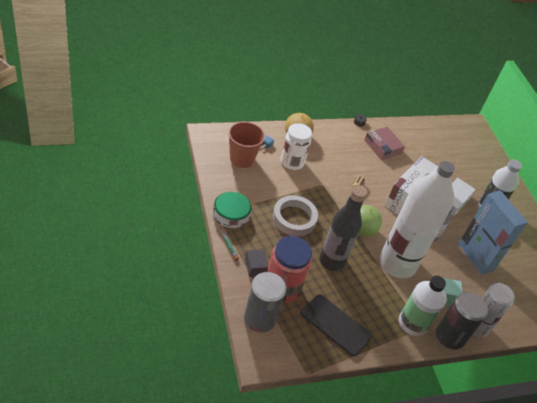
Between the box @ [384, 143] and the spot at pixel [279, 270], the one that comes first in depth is the spot at pixel [279, 270].
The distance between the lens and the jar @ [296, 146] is 5 feet.
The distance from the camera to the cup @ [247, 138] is 5 feet.
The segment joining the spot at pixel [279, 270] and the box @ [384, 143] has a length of 2 feet.
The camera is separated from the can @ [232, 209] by 5 feet.
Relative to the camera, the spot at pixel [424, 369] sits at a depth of 8 feet.
